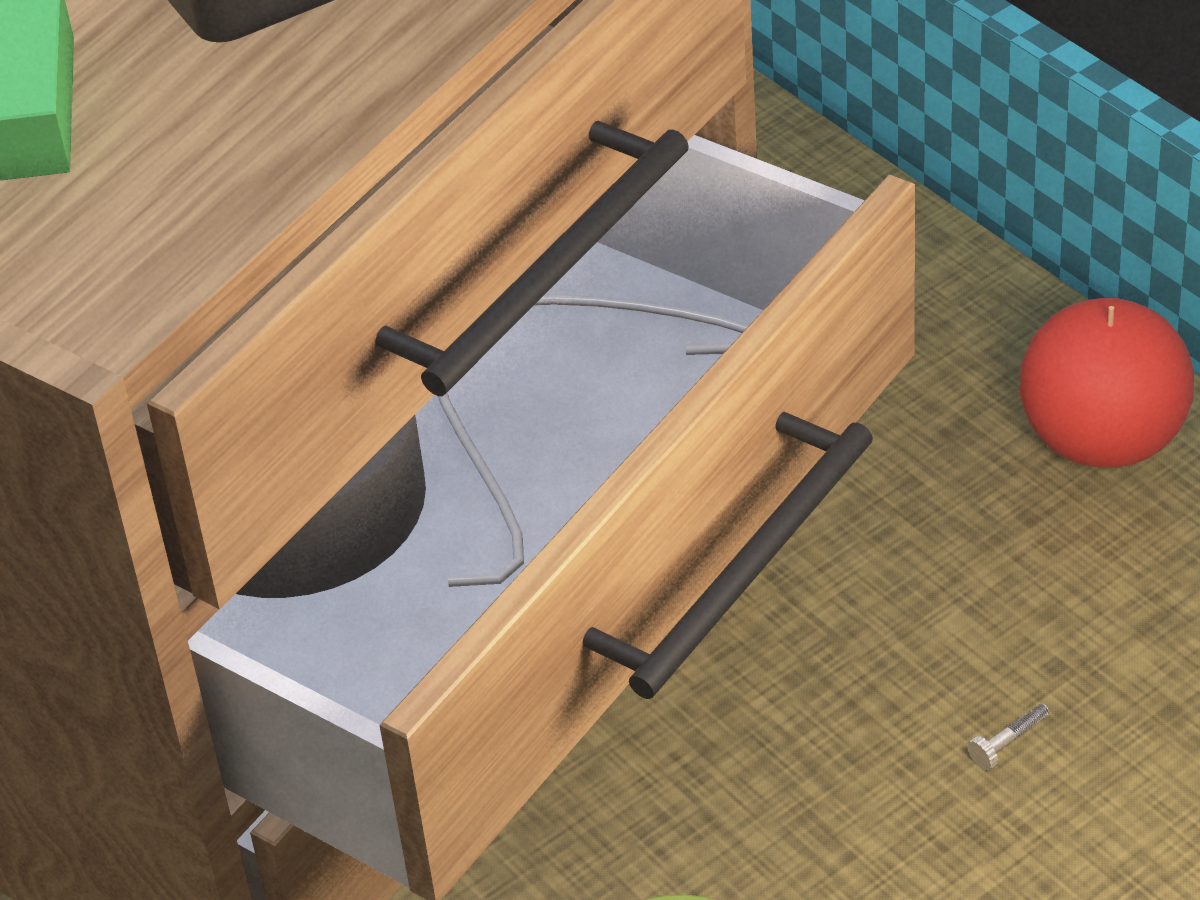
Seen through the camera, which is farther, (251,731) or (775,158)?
(775,158)

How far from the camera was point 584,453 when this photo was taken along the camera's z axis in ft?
4.142

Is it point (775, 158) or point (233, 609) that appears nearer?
point (233, 609)

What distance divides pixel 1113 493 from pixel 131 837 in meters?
0.488

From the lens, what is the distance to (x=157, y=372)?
100.2 centimetres

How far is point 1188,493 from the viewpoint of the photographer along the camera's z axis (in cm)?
140.2

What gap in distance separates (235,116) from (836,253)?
0.253 meters

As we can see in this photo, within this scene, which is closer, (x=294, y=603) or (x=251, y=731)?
(x=251, y=731)

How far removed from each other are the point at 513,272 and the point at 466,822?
203 millimetres

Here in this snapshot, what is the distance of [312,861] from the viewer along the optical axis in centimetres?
118.6

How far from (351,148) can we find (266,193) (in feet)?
0.115

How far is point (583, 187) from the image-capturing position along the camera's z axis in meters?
1.167

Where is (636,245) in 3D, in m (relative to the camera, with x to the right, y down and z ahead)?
(0.016, -0.088, 1.339)

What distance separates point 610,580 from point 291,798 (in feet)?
0.461

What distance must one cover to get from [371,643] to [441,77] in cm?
23.7

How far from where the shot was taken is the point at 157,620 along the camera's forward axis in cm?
105.5

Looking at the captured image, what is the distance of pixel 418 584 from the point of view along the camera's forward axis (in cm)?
121.8

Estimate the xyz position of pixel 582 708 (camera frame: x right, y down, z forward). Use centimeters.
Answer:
(-0.6, 9.6, 114.9)

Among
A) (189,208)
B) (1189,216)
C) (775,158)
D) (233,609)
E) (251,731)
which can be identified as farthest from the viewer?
(775,158)

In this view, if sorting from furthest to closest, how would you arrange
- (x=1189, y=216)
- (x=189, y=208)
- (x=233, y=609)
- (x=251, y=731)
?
(x=1189, y=216) > (x=233, y=609) > (x=251, y=731) > (x=189, y=208)

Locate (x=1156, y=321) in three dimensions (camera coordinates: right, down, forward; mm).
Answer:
(249, -57, 1386)

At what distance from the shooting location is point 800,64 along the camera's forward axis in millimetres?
1639

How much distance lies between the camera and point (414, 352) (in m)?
1.075
